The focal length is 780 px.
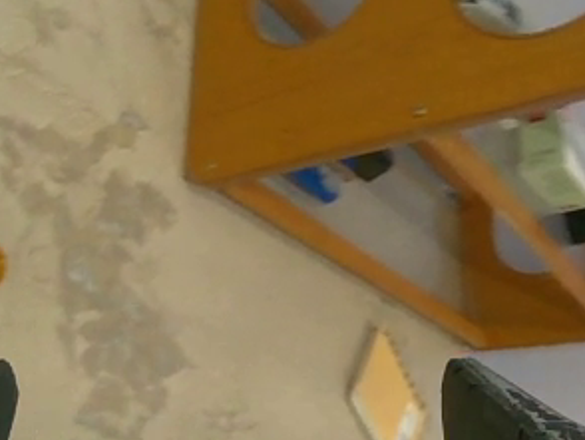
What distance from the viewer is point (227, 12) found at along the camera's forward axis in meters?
0.51

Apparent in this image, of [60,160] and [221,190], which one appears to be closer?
[60,160]

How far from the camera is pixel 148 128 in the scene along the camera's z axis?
1.496ft

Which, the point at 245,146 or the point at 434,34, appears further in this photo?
the point at 245,146

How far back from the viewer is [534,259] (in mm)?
840

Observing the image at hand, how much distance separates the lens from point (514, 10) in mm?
445

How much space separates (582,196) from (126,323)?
1.217 feet

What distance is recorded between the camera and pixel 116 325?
0.40 metres

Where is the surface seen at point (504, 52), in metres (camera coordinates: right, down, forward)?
(0.103, -0.081, 0.383)

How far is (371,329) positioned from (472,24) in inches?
12.77

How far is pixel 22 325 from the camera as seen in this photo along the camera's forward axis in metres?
0.35

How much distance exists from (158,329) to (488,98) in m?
0.21

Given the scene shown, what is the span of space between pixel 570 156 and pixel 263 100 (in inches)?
9.04

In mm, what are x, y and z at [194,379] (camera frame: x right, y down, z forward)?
(-58, 93, 450)

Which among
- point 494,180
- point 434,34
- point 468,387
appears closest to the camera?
point 468,387

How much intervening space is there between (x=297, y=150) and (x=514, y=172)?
0.649 feet

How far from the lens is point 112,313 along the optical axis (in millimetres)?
402

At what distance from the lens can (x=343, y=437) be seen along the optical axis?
586 mm

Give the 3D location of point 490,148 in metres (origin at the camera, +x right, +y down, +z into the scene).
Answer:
(0.136, -0.049, 0.540)

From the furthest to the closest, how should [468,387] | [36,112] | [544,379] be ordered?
1. [544,379]
2. [36,112]
3. [468,387]

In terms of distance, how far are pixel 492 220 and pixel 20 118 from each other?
2.050 feet

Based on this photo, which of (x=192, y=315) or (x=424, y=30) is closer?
(x=424, y=30)

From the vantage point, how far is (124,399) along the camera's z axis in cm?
39.8
